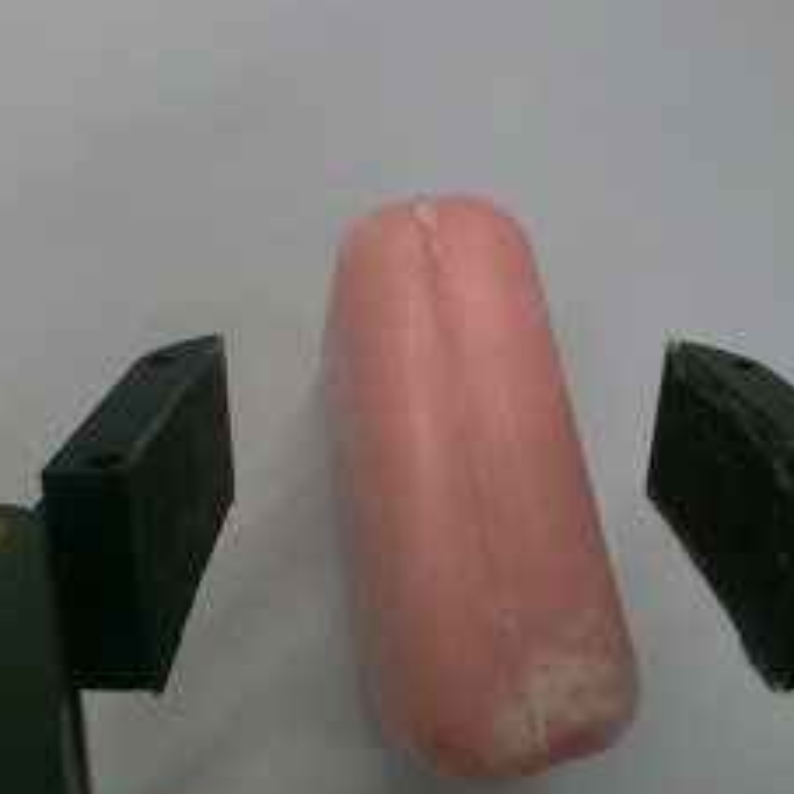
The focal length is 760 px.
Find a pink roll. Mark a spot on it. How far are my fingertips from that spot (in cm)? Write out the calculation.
Where the fingertips would meet: at (429, 380), depth ≈ 10.8 cm
Pink roll: at (501, 666), depth ≈ 8.8 cm
Forward = object depth - fingertip depth = 8.8 - 10.8 = -2.0 cm
Right of the fingertips ≈ 0.8 cm
Down from the fingertips ≈ 3.4 cm
Total distance = sqrt(forward^2 + right^2 + down^2) = sqrt((-2.0)^2 + 0.8^2 + 3.4^2) = 4.0 cm
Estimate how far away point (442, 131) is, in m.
0.179
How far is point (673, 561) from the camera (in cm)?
15.1
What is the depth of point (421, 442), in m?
0.098
